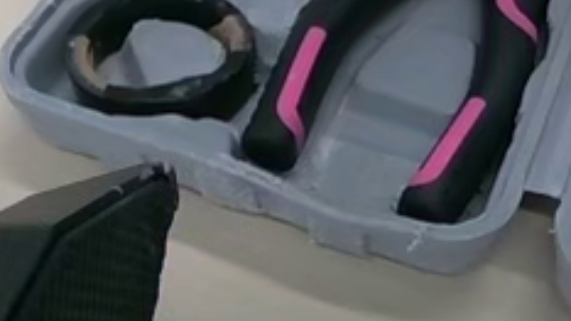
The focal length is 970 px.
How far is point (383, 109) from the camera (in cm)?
22.5
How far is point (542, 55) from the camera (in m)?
0.23
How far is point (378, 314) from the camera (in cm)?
19.6
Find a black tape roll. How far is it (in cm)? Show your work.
Position in the image: (214, 94)
Edges: (70, 46), (256, 54)
Size in pixels = √((256 − 70)² + (54 − 46)²) = 186 px
Real size ≈ 4.2 cm
Distance from the camera = focal length × real size ÷ size in pixels = 970 × 4.2 ÷ 186 = 21.9 cm
